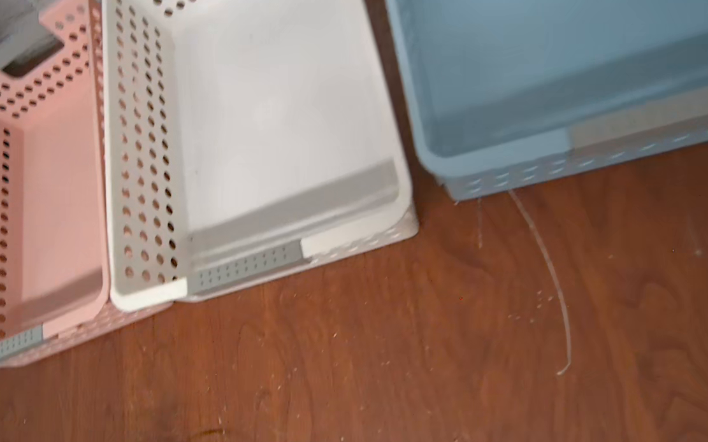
Relative to the camera, the surface at (x=120, y=69) sits at a depth of 33.1 centimetres.
Of the surface at (x=96, y=8) and the surface at (x=670, y=399), the lower depth value goes to the surface at (x=670, y=399).
The nearer to the camera, of the surface at (x=383, y=362) and the surface at (x=201, y=139), is the surface at (x=383, y=362).
The estimated depth of the surface at (x=5, y=30) from the camera is 49.3 centimetres.
The surface at (x=5, y=30) and the surface at (x=201, y=139) sit about 36.4 centimetres from each other.
